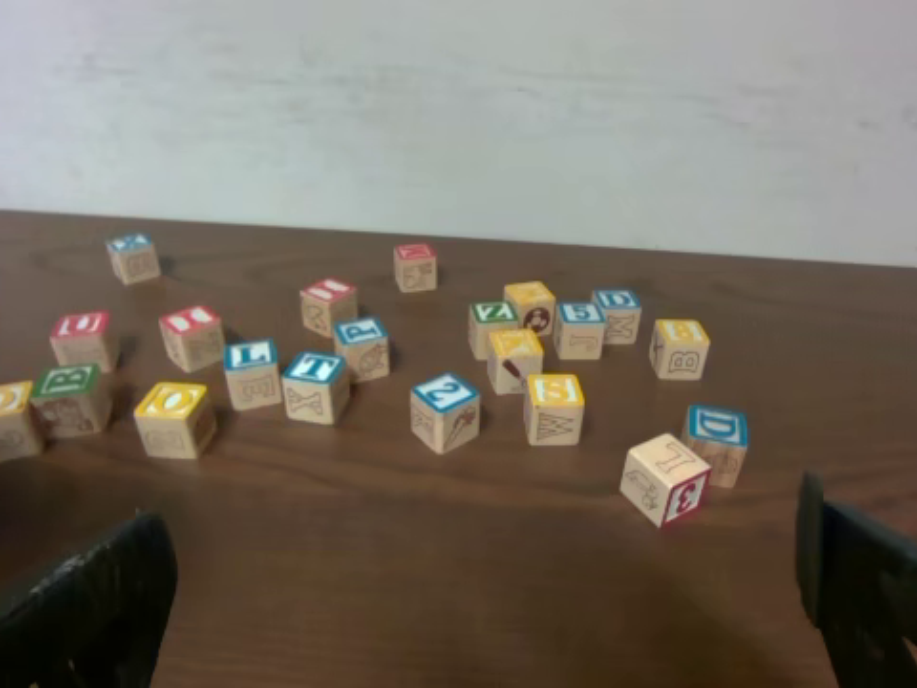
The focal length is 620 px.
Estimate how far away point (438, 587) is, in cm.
27.6
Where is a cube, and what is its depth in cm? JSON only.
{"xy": [174, 411], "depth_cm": 32.7}
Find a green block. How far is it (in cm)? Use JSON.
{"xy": [69, 381], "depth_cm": 34.5}
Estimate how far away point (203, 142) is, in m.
0.584
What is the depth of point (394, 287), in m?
0.518
